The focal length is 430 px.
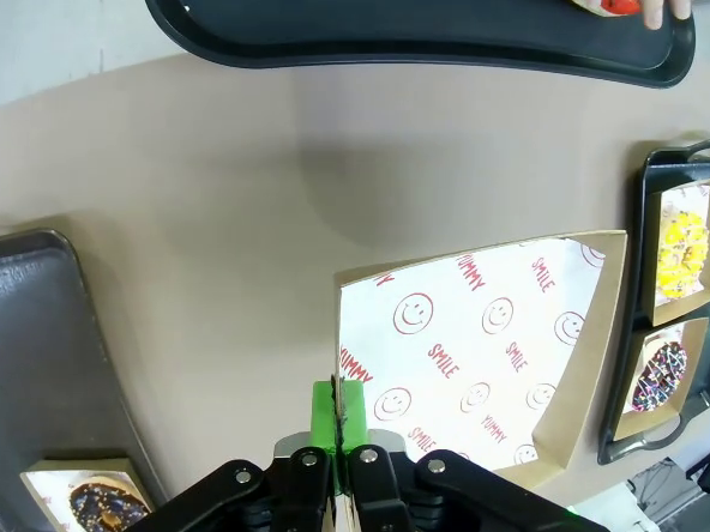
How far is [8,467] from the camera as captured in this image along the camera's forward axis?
32.7cm

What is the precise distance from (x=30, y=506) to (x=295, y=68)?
1.773 ft

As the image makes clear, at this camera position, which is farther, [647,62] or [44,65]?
[647,62]

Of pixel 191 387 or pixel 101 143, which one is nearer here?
pixel 101 143

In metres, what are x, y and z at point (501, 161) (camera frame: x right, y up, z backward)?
(0.124, 0.089, -0.347)

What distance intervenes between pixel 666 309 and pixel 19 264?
62.7cm

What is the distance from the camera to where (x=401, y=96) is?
316 millimetres

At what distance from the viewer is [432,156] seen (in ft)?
1.10

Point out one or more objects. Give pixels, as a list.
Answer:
- box (500, 346)

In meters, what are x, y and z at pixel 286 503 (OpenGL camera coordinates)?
(-0.015, -0.052, -0.084)

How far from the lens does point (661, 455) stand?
53.3 centimetres

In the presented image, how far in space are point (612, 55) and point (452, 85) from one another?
0.556ft

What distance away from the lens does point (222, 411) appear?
0.36 metres

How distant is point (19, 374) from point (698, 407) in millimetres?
857

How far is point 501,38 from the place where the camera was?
30.3cm

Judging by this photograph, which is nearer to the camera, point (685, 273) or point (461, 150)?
point (461, 150)

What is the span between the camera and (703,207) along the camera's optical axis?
14.65 inches

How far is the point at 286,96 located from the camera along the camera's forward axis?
29.9cm
